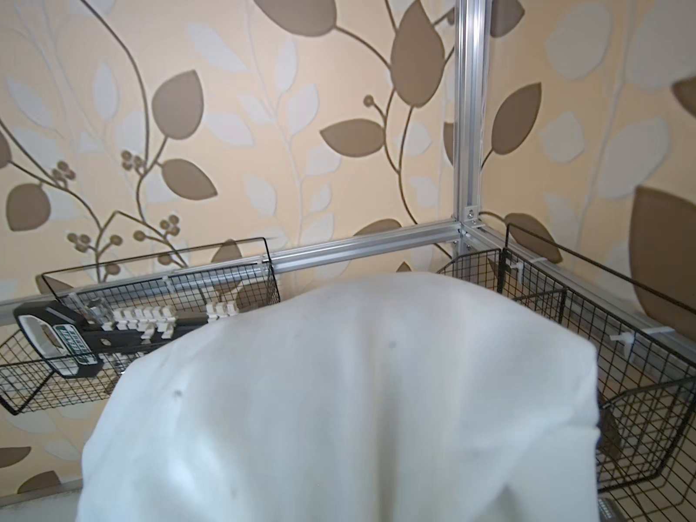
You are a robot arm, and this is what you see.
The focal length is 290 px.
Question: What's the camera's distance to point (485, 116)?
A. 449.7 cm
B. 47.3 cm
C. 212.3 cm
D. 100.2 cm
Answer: B

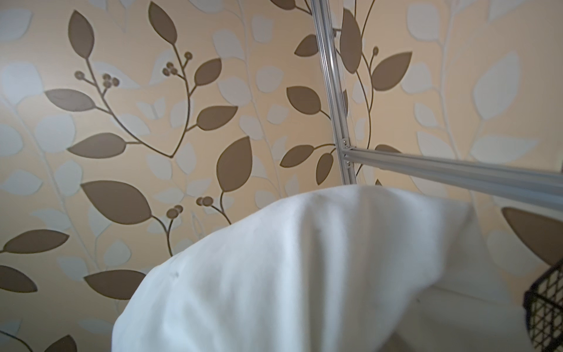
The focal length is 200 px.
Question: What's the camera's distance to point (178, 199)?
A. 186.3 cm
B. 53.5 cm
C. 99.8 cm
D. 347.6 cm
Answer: B

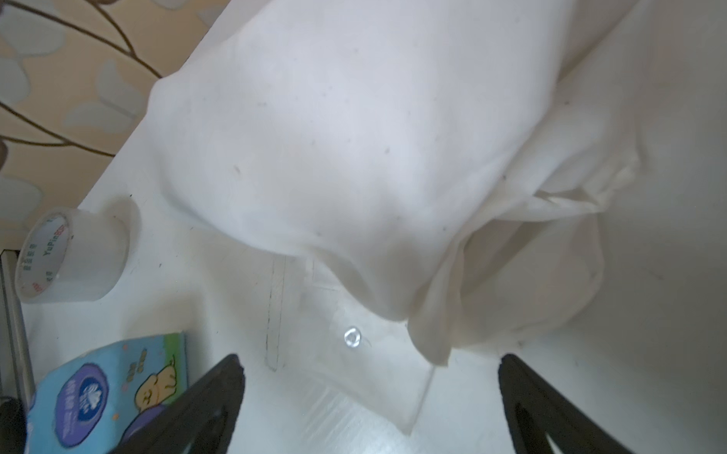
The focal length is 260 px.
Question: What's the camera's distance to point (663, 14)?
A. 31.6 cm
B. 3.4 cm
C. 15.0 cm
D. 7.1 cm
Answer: C

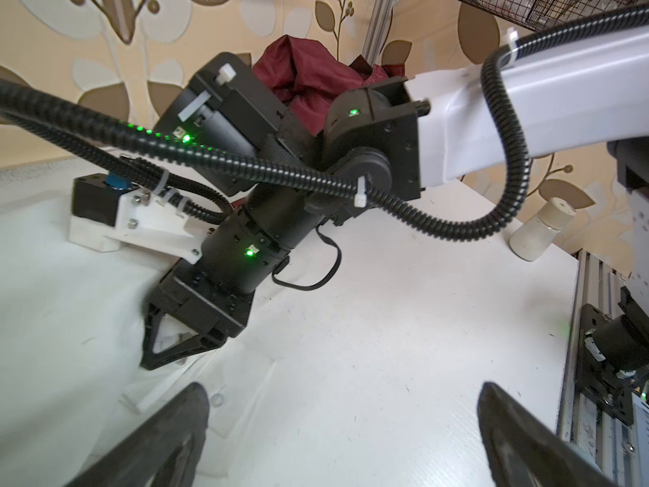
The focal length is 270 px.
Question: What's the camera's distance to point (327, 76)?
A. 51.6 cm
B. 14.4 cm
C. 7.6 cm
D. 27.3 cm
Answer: A

